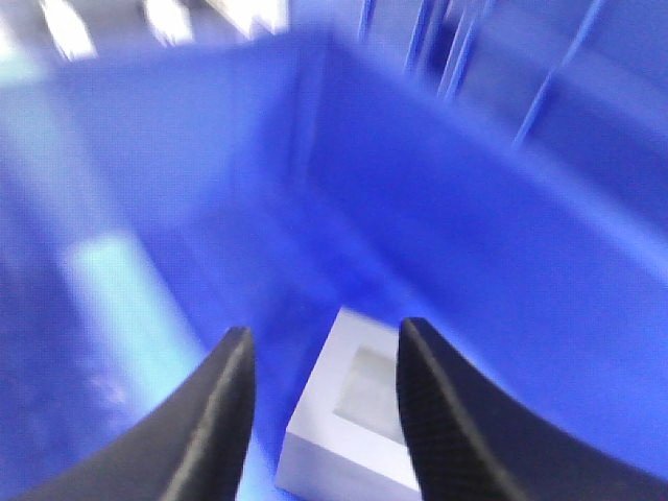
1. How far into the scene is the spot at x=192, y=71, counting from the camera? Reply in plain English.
The depth is 0.387 m.
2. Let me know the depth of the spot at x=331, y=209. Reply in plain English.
About 0.517 m.
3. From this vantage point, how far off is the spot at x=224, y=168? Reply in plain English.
0.468 m from the camera.
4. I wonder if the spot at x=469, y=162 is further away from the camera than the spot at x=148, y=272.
no
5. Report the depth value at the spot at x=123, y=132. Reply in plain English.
Roughly 0.385 m from the viewpoint.
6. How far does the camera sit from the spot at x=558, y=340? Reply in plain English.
I'd say 0.347 m.
